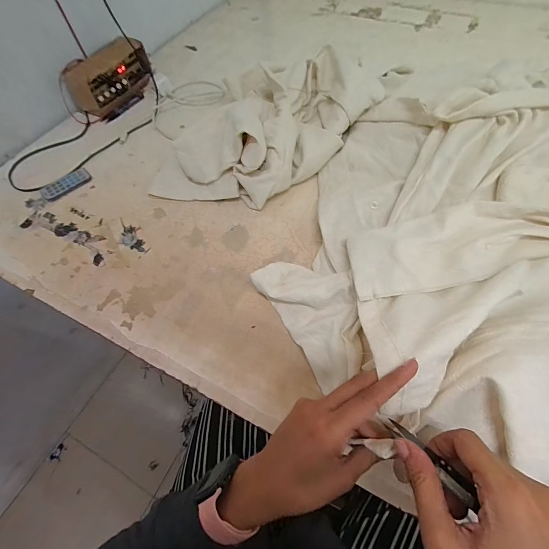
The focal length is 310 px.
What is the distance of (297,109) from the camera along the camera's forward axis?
0.539m

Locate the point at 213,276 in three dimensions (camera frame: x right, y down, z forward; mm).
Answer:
(-90, 3, 450)

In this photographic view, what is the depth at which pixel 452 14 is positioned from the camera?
80.9cm

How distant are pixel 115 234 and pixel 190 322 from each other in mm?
213

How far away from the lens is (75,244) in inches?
19.45

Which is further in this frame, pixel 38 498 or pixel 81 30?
pixel 38 498

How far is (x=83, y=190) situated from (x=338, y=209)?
0.457m

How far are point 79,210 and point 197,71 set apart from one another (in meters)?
0.448

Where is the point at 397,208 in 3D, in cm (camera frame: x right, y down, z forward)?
(16.2, -8.8, 40.4)

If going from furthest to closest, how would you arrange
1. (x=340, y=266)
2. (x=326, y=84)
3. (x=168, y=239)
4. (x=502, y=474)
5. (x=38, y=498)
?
(x=38, y=498), (x=326, y=84), (x=168, y=239), (x=340, y=266), (x=502, y=474)

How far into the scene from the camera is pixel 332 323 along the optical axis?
365 mm

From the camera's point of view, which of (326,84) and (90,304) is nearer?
(90,304)

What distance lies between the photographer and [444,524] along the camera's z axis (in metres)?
0.182

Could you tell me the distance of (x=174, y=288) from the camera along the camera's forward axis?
17.40 inches

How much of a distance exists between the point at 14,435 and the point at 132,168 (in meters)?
0.867

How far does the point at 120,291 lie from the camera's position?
0.446 metres

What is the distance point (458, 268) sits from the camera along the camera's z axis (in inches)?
13.51

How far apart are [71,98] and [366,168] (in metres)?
0.621

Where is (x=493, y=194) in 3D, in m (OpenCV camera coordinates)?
(0.282, -0.103, 0.393)

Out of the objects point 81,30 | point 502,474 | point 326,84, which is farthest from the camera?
point 81,30

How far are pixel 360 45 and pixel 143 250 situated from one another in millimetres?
739

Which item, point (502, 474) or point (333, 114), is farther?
point (333, 114)

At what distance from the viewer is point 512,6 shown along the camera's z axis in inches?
31.64
